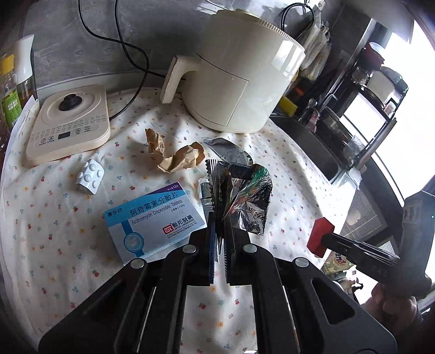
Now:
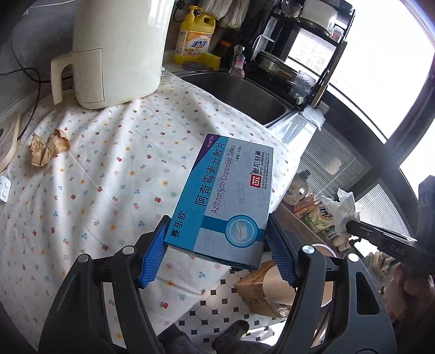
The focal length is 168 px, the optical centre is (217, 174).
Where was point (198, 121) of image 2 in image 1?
[296, 171]
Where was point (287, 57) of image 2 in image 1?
[343, 116]
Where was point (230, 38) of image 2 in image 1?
[304, 88]
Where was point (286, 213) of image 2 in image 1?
hidden
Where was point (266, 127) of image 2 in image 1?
[331, 183]
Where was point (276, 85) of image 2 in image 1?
[334, 143]
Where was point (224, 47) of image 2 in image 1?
[297, 94]
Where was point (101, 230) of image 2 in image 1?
hidden
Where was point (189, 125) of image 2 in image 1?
[290, 172]
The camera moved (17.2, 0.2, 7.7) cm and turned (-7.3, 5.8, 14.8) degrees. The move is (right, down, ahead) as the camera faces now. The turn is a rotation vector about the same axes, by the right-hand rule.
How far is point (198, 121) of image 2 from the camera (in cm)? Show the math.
Same point in image 1: (296, 171)
Lens distortion: too large to triangulate
Depth by eye ~ 30.1 cm
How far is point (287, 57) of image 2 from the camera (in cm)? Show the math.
Same point in image 1: (343, 116)
Lens distortion: too large to triangulate
Depth by eye ~ 66.3 cm
